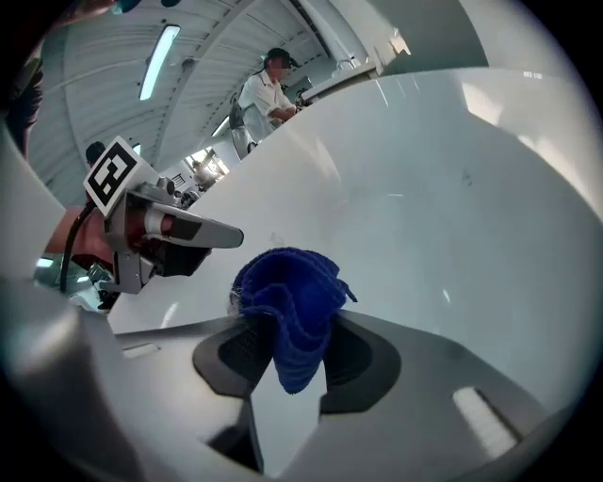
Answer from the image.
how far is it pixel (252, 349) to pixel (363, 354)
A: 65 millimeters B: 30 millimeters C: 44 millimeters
A
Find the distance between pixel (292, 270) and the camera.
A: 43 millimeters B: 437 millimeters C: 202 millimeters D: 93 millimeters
D
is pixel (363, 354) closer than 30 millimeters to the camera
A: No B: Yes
A
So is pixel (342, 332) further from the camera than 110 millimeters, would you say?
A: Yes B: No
B
